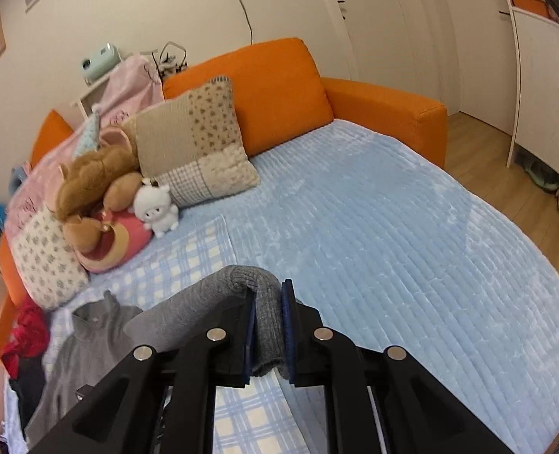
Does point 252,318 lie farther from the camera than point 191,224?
nope
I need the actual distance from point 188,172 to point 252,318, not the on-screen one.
63.7 cm
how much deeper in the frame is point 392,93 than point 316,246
12.9 cm
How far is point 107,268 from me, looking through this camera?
62.9 cm
